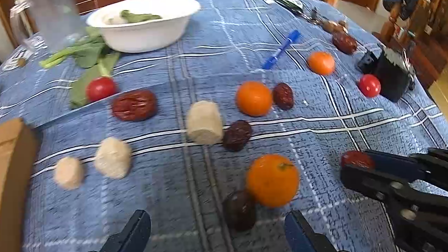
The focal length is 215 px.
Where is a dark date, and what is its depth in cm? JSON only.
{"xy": [239, 211], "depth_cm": 12.6}
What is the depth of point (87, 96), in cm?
18.4
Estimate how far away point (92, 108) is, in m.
0.18
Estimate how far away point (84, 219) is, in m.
0.14
